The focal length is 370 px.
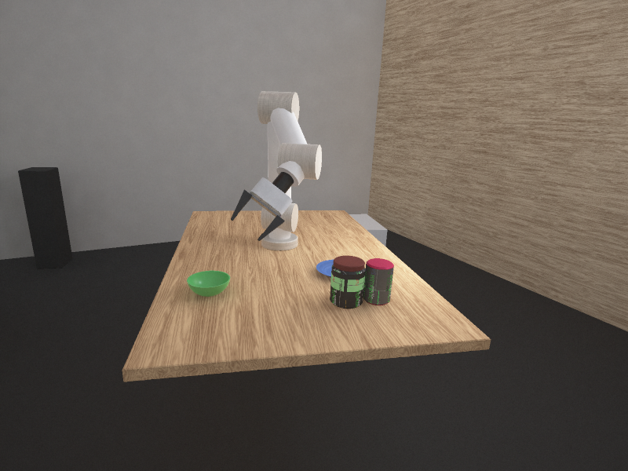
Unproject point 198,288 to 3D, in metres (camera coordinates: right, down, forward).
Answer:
(-0.298, 0.138, 0.973)

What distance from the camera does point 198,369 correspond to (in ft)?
2.45

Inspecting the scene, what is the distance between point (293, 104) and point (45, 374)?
171.1 centimetres

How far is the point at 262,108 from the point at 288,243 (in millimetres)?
477

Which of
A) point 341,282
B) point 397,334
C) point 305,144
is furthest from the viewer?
point 305,144

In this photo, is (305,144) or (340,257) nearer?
(340,257)

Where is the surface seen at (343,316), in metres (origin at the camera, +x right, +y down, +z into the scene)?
(0.074, 0.204, 0.940)

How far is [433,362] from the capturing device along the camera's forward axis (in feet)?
6.51

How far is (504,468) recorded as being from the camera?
1.39m

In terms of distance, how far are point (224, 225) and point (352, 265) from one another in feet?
2.88

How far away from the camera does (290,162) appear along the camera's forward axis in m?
1.11

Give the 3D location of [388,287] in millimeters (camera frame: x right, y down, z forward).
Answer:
(199, 139, 995)

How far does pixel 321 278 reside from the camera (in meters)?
1.16

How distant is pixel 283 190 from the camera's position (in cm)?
110.8

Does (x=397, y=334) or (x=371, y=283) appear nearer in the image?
(x=397, y=334)

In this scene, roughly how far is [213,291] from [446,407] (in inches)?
49.59

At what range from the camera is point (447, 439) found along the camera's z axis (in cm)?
150.4

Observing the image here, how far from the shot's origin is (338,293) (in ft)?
3.18

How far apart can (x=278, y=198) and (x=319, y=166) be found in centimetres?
18.2

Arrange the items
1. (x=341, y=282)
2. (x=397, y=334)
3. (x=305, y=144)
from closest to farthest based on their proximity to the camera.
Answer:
(x=397, y=334)
(x=341, y=282)
(x=305, y=144)

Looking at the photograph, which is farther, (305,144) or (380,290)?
(305,144)

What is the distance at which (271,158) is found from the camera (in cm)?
129.8

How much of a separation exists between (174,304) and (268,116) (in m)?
0.66
